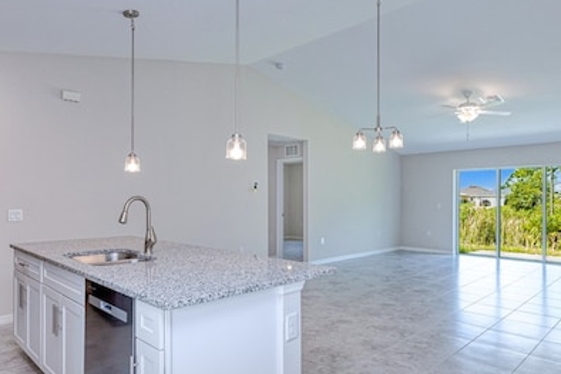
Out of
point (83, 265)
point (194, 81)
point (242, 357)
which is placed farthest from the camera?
point (194, 81)

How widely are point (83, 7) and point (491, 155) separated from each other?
27.0 ft

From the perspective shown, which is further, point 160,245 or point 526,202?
point 526,202

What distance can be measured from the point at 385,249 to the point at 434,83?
4834 millimetres

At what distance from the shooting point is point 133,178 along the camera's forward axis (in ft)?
17.8

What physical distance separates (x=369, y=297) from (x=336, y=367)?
2392 mm

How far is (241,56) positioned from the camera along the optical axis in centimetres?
564

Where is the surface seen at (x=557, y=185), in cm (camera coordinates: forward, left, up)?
(845, -529, 3)

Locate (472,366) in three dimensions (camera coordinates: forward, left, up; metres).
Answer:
(3.49, -1.49, -1.39)

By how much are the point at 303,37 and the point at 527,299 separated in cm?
427

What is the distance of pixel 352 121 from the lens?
8709mm

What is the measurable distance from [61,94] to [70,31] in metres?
1.07

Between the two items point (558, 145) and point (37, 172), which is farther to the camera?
point (558, 145)

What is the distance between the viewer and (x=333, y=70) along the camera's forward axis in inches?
257

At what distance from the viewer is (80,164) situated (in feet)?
16.6

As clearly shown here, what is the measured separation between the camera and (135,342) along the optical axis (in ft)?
6.71

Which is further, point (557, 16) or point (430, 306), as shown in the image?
point (430, 306)

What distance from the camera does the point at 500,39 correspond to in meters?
4.86

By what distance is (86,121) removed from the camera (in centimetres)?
509

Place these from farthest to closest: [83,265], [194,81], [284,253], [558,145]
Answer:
[284,253], [558,145], [194,81], [83,265]

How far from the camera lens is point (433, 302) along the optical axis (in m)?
5.54

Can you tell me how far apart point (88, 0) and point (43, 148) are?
6.86 ft

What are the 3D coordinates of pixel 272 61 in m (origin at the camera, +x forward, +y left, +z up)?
(6.50, 0.11, 1.82)
